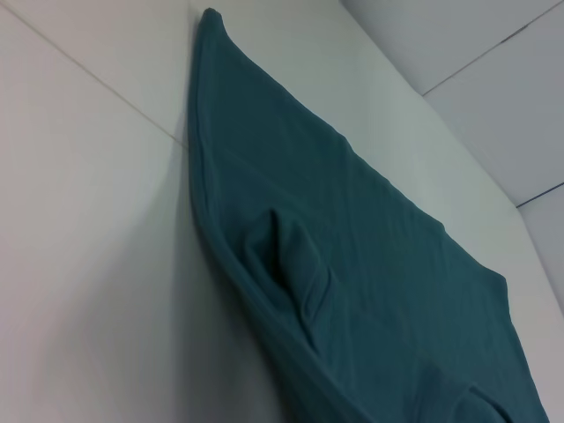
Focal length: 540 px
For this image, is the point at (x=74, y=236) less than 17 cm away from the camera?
No
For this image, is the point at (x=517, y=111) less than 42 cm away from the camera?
No
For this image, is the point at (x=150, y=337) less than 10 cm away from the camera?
No
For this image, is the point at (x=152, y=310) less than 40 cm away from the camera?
Yes
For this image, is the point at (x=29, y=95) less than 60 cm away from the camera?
Yes
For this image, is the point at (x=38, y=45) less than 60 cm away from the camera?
Yes
